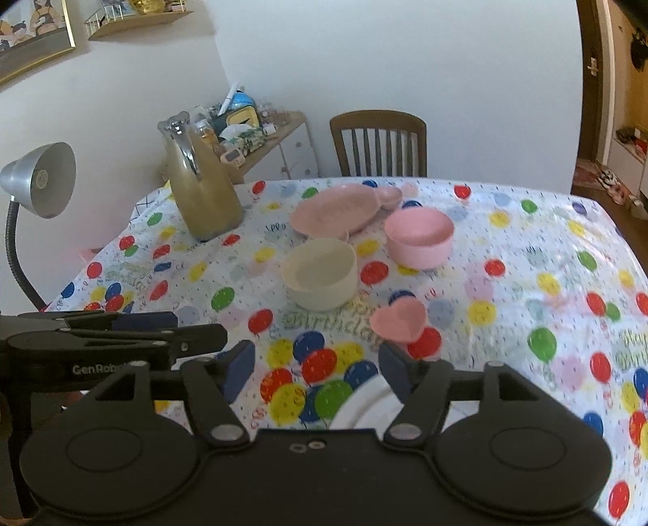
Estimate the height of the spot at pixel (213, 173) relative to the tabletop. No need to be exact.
0.13 meters
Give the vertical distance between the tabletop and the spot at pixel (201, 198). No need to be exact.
0.10 meters
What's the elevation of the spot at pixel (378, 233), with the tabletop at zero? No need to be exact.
0.00 meters
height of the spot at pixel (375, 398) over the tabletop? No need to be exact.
0.03 meters
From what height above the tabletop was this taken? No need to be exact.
0.34 meters
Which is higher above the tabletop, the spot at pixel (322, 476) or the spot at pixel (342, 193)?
The spot at pixel (322, 476)
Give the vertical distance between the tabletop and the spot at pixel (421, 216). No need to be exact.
0.04 meters
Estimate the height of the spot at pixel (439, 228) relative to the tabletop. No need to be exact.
0.03 meters
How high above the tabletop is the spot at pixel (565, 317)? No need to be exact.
0.00 meters
